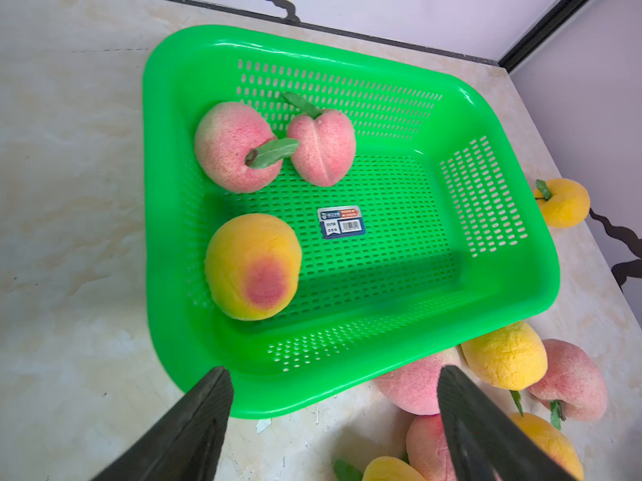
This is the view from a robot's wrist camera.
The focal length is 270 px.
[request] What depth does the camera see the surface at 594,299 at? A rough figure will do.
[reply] 44 cm.
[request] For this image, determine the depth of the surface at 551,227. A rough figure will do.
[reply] 47 cm.
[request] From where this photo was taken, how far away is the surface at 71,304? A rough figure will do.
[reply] 21 cm.
